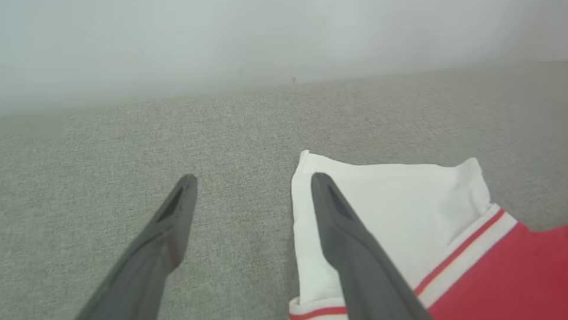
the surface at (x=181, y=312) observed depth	0.142 m
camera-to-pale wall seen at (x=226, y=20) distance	0.378 m
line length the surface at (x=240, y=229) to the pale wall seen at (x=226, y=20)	0.306 m
